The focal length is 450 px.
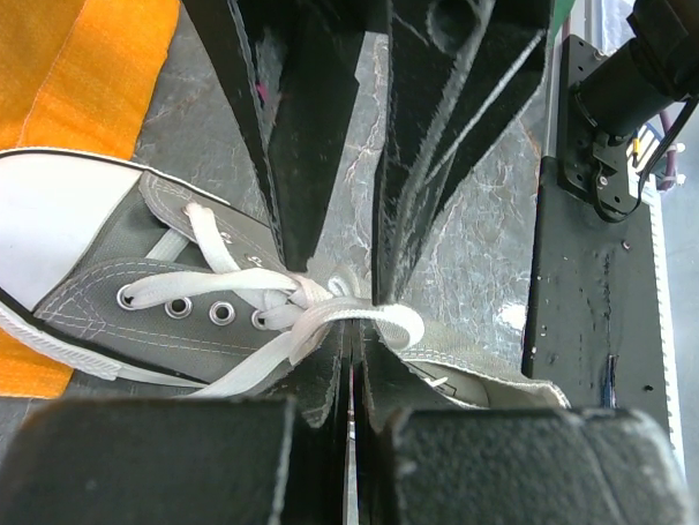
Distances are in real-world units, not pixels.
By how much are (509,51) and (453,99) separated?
0.025 metres

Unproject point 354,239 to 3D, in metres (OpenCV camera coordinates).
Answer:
(0.003, -0.013, 0.264)

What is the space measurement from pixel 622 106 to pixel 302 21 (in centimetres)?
34.7

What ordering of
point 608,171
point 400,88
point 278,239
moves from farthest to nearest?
point 608,171, point 278,239, point 400,88

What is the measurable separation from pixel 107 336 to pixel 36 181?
0.065 metres

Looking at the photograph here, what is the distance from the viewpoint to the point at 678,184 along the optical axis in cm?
41.8

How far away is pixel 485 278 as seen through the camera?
0.952ft

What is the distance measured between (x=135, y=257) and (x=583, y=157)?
34.7 cm

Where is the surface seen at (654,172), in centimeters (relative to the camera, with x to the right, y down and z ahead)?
(28.7, -8.5, 41.5)

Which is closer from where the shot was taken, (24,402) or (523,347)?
(24,402)

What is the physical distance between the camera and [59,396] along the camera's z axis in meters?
0.175

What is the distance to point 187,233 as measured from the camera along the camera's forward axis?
174 millimetres

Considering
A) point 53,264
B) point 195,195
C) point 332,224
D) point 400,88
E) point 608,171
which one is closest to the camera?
point 400,88

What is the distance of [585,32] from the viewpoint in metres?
0.474

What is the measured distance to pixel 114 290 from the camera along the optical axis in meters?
0.160

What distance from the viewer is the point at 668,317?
1.117 feet

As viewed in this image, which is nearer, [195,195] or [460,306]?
[195,195]

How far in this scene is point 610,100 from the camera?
362 mm

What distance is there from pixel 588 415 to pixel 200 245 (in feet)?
0.513

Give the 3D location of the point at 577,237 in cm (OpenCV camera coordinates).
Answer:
(17.3, -1.9, 33.8)

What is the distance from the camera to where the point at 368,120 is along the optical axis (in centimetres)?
30.5
